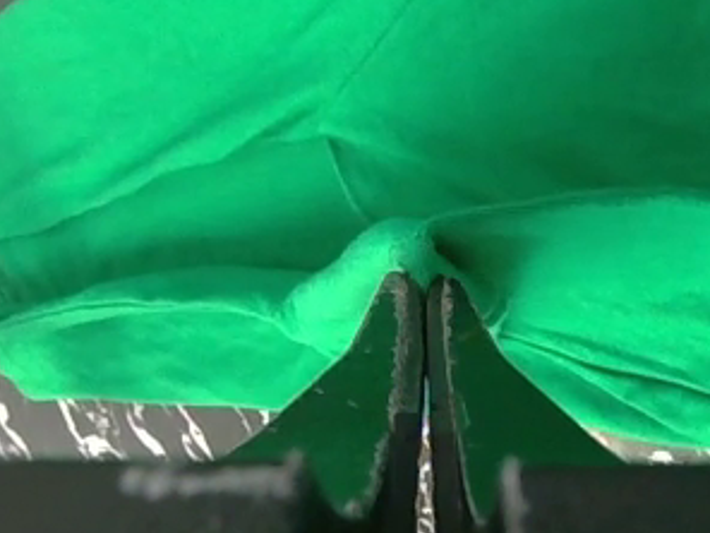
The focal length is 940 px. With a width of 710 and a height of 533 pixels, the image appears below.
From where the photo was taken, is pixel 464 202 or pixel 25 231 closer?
pixel 464 202

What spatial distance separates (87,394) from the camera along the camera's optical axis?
0.555m

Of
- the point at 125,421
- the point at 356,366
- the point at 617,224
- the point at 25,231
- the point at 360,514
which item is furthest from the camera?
the point at 125,421

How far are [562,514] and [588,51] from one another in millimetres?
231

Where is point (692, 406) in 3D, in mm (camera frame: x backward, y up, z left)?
(-270, -41, -98)

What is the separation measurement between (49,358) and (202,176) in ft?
0.706

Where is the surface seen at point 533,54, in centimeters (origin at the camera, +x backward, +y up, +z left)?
(-25.9, 6.0, -5.1)

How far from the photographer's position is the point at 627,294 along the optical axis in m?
0.256

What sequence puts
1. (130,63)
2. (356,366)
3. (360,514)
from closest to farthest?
(360,514)
(356,366)
(130,63)

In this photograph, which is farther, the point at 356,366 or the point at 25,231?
the point at 25,231

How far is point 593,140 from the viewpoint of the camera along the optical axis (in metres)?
0.261

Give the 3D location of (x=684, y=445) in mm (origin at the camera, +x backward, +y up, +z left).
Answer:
(-281, -54, -99)

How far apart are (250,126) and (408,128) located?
7.6 centimetres

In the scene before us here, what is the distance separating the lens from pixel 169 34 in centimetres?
37.0

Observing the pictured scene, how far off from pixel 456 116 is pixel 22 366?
0.393m

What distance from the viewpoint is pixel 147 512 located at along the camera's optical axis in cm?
3.5

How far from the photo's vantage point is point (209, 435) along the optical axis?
533mm

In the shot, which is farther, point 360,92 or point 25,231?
point 25,231

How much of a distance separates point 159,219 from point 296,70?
0.480 ft

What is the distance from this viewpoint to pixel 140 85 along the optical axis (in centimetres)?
40.0

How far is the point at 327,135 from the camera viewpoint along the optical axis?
0.334 meters

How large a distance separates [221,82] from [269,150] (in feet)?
0.104

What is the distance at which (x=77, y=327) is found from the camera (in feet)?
1.725
